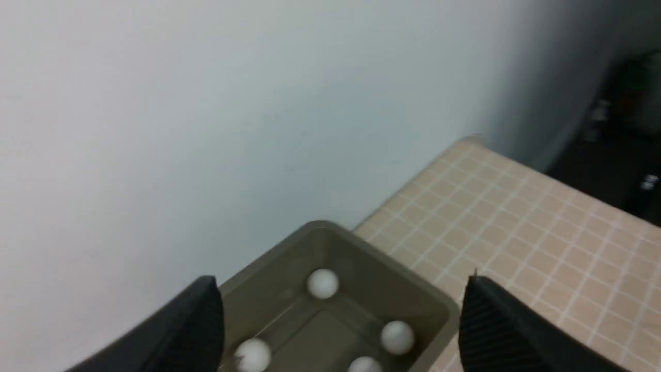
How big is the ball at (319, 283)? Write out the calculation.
Real span ≈ 4.1 cm
Edges: (307, 283), (338, 283)
Span in pixels = 338 − 307 = 31 px
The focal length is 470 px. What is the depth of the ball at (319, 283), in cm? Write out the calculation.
Depth = focal length × real span ÷ span in pixels = 470 × 4.1 ÷ 31 = 62.2 cm
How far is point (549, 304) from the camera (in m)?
0.656
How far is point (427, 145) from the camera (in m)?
0.824
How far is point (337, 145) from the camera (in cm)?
58.1
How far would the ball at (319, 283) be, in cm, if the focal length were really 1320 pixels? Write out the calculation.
Depth = focal length × real span ÷ span in pixels = 1320 × 4.1 ÷ 31 = 174.6 cm
